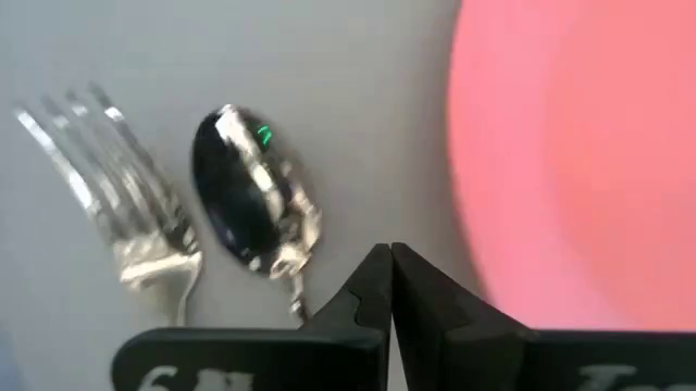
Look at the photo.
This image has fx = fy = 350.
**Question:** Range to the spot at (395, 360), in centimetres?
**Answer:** The depth is 11.8 cm.

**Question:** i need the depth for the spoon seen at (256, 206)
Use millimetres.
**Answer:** The depth is 111 mm.

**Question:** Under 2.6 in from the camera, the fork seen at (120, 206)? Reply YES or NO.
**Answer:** NO

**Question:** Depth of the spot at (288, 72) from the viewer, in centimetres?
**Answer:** That's 11.9 cm.

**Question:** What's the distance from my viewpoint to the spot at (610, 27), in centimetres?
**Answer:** Maybe 12.7 cm.

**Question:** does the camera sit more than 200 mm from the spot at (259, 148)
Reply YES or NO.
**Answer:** NO

